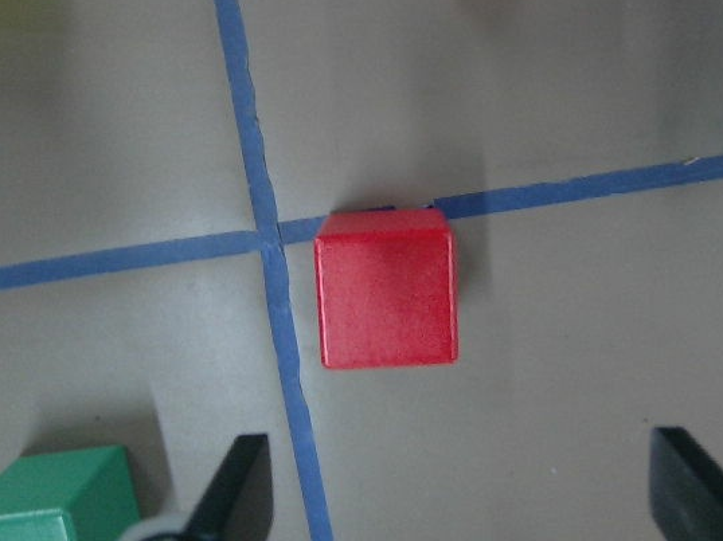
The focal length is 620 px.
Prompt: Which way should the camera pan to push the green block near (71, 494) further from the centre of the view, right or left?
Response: right

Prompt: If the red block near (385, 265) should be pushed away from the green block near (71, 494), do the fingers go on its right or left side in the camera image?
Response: left

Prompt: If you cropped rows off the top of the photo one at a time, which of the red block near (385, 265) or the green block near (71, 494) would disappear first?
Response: the red block

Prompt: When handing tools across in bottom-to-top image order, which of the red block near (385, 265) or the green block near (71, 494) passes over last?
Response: the red block

